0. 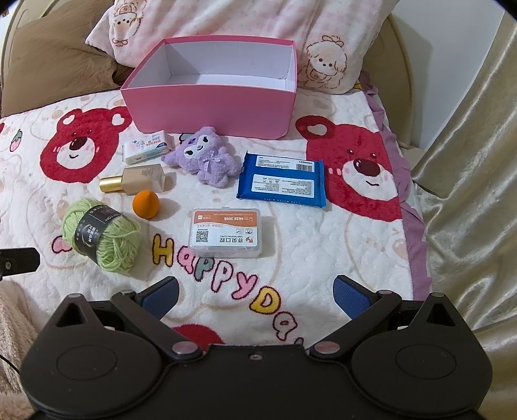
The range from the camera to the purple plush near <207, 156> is 34.5 centimeters.
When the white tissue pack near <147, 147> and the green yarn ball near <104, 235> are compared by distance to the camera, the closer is the green yarn ball.
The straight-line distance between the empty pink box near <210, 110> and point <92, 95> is 39.6 centimeters.
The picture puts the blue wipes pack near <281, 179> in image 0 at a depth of 35.0 centimeters.
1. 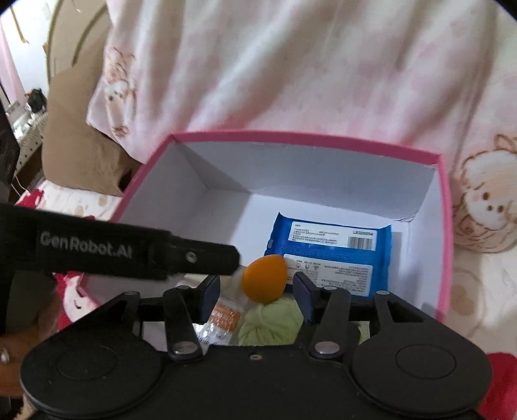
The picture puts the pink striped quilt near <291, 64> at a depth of 18.3 centimeters.
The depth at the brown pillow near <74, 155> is 41.7 centimeters.
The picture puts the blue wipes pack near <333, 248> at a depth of 22.8 centimeters.
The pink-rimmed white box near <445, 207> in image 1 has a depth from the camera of 13.0 centimeters.
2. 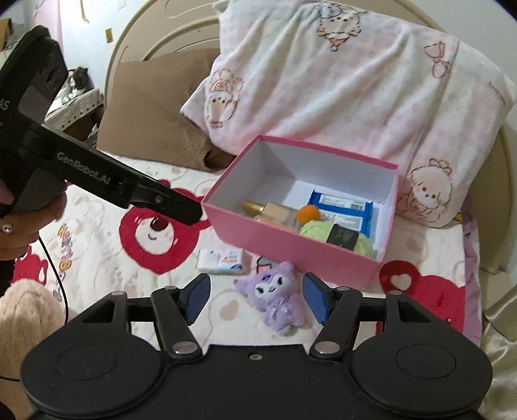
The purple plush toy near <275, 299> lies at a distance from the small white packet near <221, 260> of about 12.4 centimeters.
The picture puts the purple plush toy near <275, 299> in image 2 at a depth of 33.6 centimeters.
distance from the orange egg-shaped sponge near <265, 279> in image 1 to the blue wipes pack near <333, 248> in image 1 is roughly 7.5 centimeters
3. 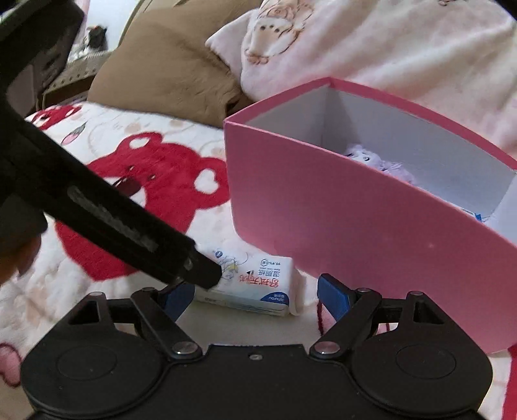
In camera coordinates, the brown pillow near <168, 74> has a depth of 38.1 centimeters.
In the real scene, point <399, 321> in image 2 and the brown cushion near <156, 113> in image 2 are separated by 72.5 centimeters, point to point.
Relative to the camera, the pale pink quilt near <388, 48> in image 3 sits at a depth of 22.0 centimeters.
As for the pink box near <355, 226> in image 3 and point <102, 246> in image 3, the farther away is the pink box near <355, 226> in image 3.
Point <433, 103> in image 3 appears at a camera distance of 22.1 centimeters.
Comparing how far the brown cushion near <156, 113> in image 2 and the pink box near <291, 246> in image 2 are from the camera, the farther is the brown cushion.
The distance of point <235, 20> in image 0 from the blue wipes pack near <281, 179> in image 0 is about 38.1 centimeters.
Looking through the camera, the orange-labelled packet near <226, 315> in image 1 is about 21.2 centimeters away.
